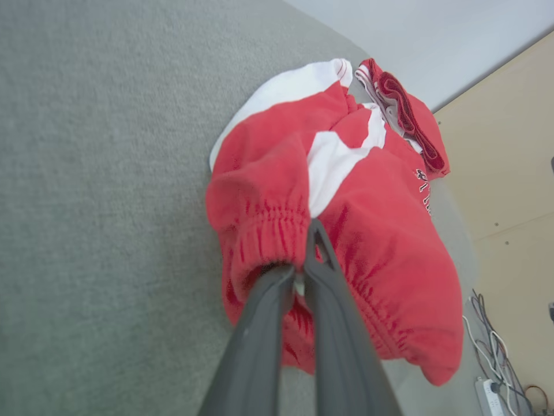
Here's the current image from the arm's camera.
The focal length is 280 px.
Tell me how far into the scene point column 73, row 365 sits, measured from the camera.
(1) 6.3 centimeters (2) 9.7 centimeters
(2)
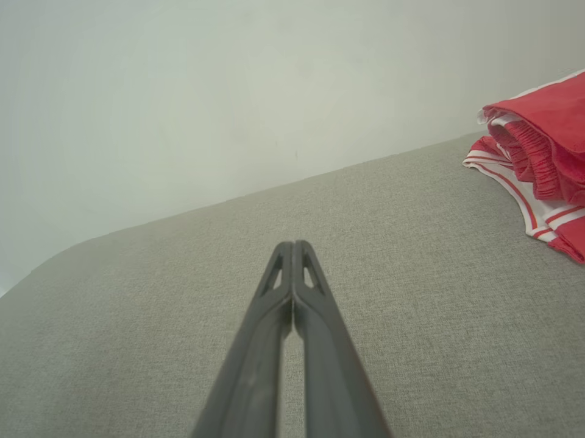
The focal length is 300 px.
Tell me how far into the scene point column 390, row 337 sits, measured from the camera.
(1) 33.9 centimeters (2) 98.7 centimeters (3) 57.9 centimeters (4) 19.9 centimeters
(4)
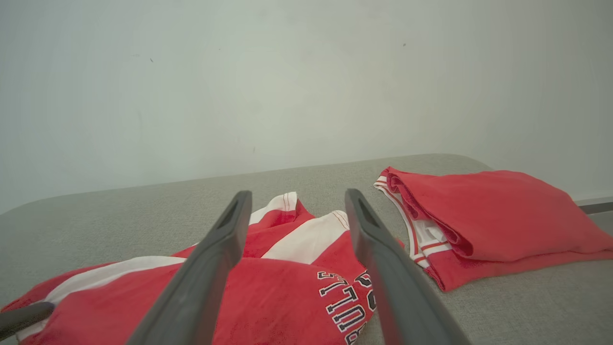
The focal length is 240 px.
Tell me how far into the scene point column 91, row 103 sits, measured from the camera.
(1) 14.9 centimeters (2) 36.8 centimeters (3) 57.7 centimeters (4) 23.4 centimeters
(3)
